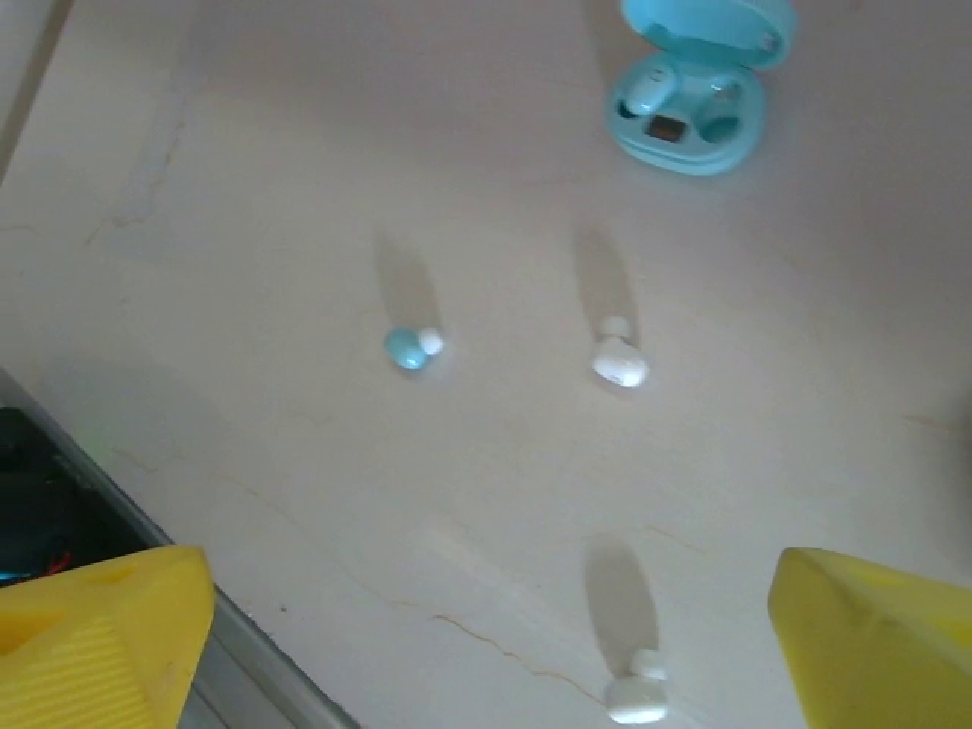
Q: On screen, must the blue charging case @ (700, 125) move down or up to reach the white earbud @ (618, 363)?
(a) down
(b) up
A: (a) down
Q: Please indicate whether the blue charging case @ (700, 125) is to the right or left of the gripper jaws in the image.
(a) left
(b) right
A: (b) right
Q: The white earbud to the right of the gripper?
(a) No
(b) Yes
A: (b) Yes
